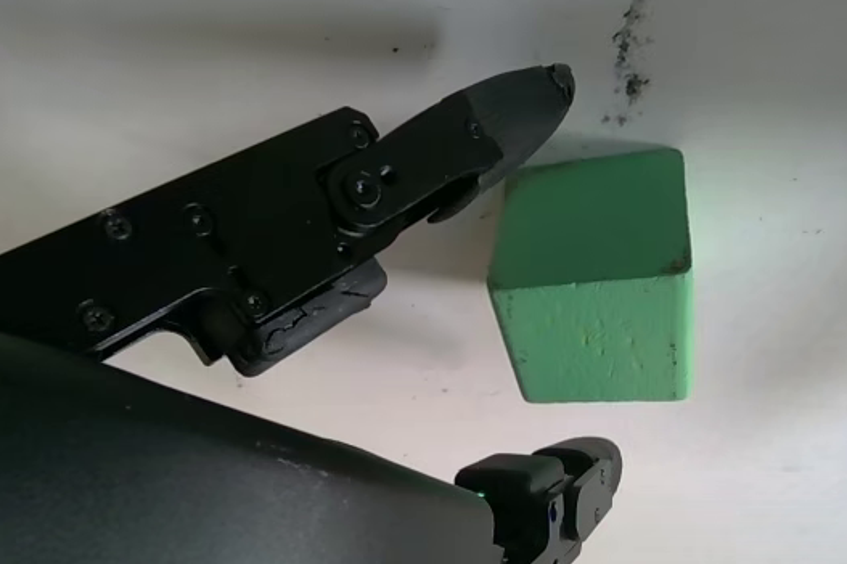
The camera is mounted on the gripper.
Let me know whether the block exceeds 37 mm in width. yes
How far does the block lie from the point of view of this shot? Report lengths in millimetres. 145 mm
